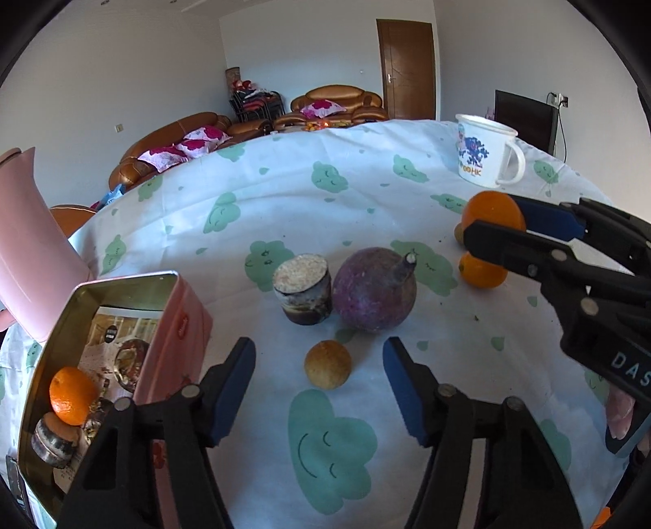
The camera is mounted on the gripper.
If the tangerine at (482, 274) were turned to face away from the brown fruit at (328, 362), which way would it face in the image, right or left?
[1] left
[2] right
2
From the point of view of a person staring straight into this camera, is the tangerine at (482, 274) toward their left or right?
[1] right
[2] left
2
